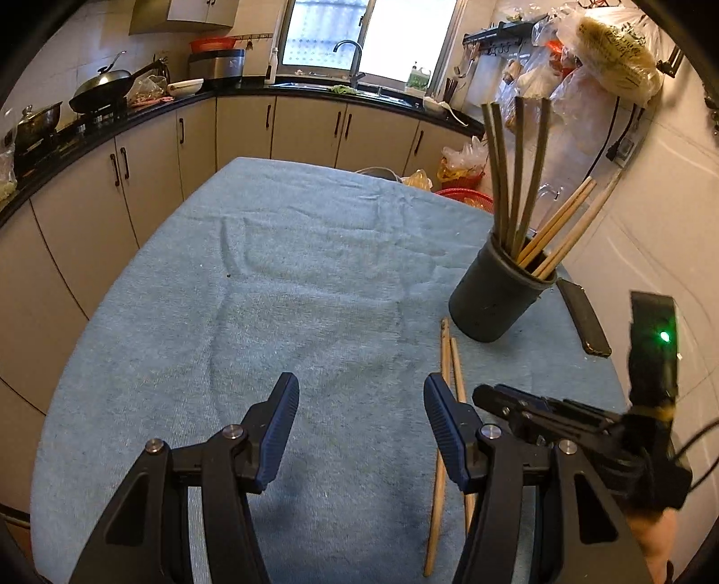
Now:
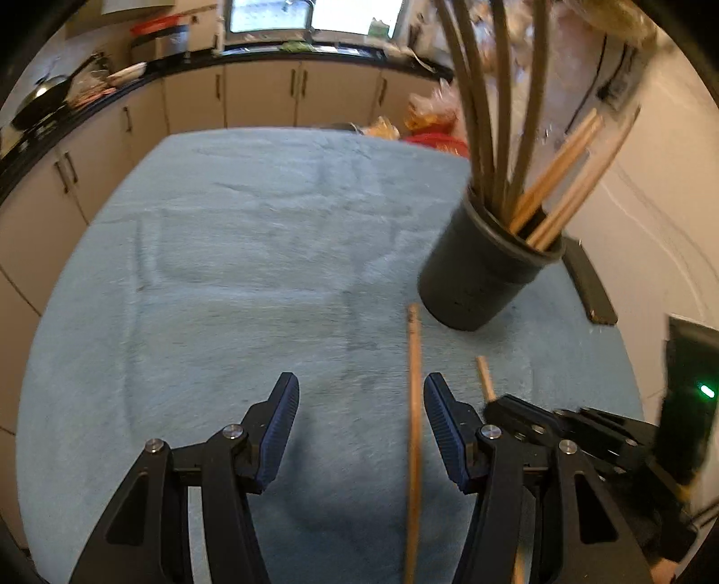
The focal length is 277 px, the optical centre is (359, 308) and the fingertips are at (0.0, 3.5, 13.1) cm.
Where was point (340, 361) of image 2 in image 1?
[392, 348]
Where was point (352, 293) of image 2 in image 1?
[402, 304]
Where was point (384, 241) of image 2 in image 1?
[425, 272]
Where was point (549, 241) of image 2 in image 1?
[547, 273]
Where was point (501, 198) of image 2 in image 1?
[512, 240]
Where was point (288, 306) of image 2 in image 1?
[355, 306]
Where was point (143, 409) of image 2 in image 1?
[228, 364]
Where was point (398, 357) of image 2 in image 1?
[433, 353]
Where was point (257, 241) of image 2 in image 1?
[328, 257]
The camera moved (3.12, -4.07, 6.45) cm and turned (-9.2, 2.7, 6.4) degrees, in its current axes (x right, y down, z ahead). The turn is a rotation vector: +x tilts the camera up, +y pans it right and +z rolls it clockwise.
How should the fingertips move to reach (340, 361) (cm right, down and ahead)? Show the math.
Match in image 1: (392, 348)
Lens distortion: small
Corrected for the turn = (392, 348) rotated by (9.2, -2.7, -6.4) degrees = (380, 300)
Parallax in y = 300 - 361 = -61 px
Pixels from centre = 300 - 308 = -8 px
Depth = (focal length * move down - pixels from centre * move ahead) / parallax = (277 * (-4.07) - (-8) * 6.45) / (-61) = (-1127.39 - (-51.6)) / (-61) = -1075.79 / (-61) = 17.6 cm
Right of the camera = (x - centre x) * depth / focal length = (340 - 359) * 17.6 / 277 = -1.2 cm
Down from the camera = (y - centre y) * depth / focal length = (361 - 308) * 17.6 / 277 = 3.4 cm
Offset = (right, down, depth) - fingertips = (-1.2, 3.4, 17.6) - (0.0, 3.5, 13.1) = (-1.2, -0.1, 4.5) cm
Would closing now pinch that exact spot? no
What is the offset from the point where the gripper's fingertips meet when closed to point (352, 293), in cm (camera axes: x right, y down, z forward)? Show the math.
Match in image 1: (402, 304)
Lens distortion: small
Corrected for the turn = (402, 304) rotated by (9.2, -2.7, -6.4) degrees = (386, 255)
Parallax in y = 255 - 293 = -38 px
Pixels from centre = 255 - 308 = -53 px
Depth = (focal length * move down - pixels from centre * move ahead) / parallax = (277 * (-4.07) - (-53) * 6.45) / (-38) = (-1127.39 - (-341.85)) / (-38) = -785.54 / (-38) = 20.7 cm
Right of the camera = (x - centre x) * depth / focal length = (352 - 359) * 20.7 / 277 = -0.5 cm
Down from the camera = (y - centre y) * depth / focal length = (293 - 308) * 20.7 / 277 = -1.1 cm
Offset = (right, down, depth) - fingertips = (-0.5, -1.1, 20.7) - (0.0, 3.5, 13.1) = (-0.5, -4.6, 7.6) cm
Would closing now pinch that exact spot? no
